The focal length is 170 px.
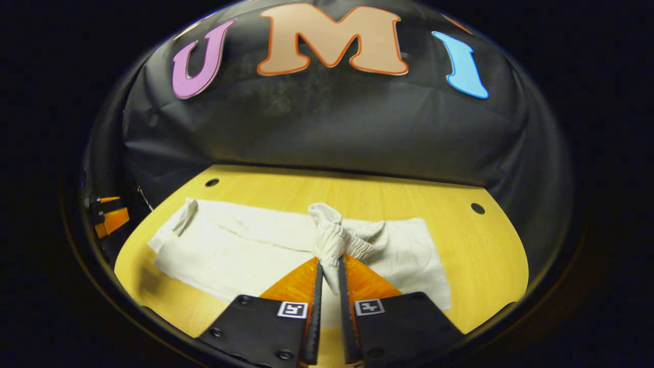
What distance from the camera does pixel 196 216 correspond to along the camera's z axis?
0.309 m

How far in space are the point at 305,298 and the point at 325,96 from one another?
413 millimetres

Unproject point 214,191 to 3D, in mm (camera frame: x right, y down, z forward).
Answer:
(-362, 15, 434)

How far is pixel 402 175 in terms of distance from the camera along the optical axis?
45.8 centimetres

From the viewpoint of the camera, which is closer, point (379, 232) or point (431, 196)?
point (379, 232)

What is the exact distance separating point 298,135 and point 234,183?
271 millimetres

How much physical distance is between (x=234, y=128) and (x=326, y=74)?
1.095 ft

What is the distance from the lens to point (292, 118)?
0.386 metres

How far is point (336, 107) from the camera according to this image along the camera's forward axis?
35.1cm

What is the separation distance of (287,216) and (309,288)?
0.828 feet

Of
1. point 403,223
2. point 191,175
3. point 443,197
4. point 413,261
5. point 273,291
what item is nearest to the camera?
point 273,291

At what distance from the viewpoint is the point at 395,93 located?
0.303 meters

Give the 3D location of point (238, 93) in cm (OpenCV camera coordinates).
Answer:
(-25.1, -29.9, 33.4)

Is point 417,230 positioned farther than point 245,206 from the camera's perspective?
No

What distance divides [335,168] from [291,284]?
42.4 centimetres

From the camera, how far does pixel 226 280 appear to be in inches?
7.30

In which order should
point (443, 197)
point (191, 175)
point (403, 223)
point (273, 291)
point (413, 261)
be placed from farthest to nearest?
point (191, 175), point (443, 197), point (403, 223), point (413, 261), point (273, 291)

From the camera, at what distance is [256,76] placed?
11.67 inches

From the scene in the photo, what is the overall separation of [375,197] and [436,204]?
0.558 feet

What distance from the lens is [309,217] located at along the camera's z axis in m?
0.325

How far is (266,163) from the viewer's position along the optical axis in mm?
533

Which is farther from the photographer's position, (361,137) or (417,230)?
(361,137)

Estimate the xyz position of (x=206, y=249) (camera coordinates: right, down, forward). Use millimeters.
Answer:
(-239, 138, 234)
